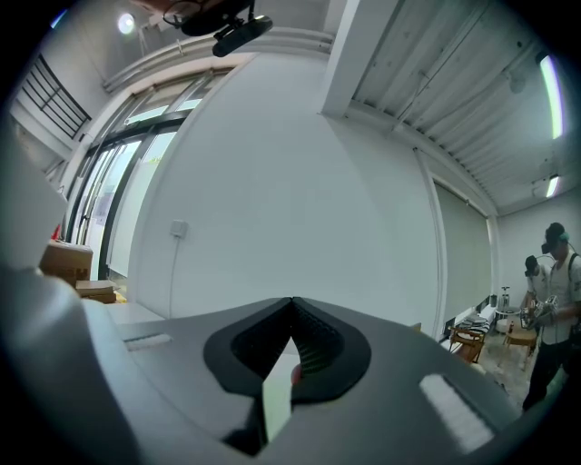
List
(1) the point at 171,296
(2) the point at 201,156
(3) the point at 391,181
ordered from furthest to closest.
(3) the point at 391,181 → (2) the point at 201,156 → (1) the point at 171,296

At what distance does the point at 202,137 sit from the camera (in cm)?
78.8

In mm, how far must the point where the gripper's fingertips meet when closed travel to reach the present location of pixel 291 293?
601

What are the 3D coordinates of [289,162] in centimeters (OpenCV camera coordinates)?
(-2.3, -42.7, 80.8)

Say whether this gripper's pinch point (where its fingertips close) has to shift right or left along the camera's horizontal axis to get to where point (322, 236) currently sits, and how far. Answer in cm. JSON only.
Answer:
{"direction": "right", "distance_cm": 16.8}

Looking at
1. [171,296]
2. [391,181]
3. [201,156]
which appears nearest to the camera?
[171,296]

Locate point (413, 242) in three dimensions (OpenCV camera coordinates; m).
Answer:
(0.878, 0.093, 0.810)

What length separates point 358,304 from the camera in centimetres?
67.1

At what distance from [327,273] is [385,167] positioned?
3.098 ft

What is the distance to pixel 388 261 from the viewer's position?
29.60 inches

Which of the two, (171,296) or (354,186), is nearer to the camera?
(171,296)

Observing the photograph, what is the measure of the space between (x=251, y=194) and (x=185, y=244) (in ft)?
1.513

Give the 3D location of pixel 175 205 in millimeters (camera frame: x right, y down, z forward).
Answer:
(-701, -147, 670)

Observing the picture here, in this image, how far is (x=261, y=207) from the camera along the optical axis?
72.5 cm

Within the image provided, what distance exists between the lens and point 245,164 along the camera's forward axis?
77.0cm

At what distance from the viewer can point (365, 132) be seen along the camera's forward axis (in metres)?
0.988

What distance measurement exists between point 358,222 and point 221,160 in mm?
929

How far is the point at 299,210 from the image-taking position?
0.746 metres

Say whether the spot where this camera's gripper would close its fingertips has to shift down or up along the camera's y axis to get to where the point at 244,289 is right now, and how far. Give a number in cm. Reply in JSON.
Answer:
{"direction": "down", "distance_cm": 23.8}

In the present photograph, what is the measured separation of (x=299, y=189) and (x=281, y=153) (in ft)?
0.916

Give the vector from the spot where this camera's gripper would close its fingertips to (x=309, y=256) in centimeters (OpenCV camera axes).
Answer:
(9.1, 8.3, 59.3)

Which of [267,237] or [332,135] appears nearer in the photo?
[267,237]

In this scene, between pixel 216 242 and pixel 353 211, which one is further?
pixel 353 211

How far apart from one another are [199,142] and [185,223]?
0.617 metres

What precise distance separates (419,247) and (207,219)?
1.439m

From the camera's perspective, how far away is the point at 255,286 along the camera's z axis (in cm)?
63.6

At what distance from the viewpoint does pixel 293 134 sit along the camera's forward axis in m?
0.865
